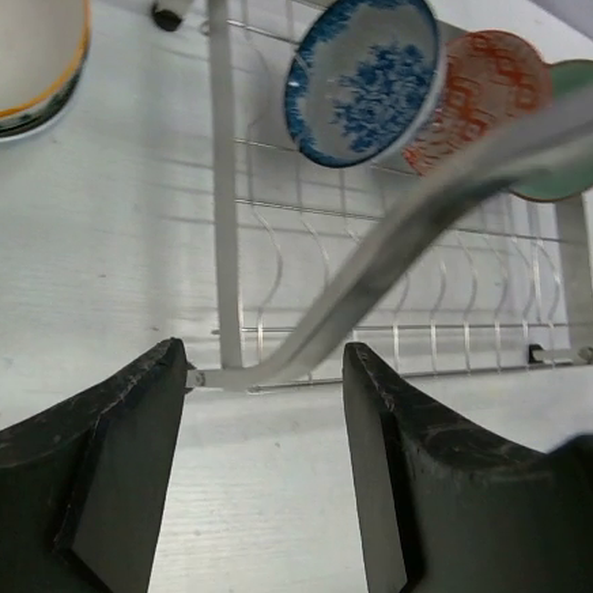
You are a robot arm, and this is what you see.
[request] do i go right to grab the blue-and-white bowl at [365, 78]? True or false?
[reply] true
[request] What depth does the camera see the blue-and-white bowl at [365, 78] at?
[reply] roughly 15.3 inches
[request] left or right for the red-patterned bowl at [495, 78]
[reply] right
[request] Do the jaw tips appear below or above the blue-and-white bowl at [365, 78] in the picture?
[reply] below
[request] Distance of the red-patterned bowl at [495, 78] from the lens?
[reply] roughly 16.7 inches
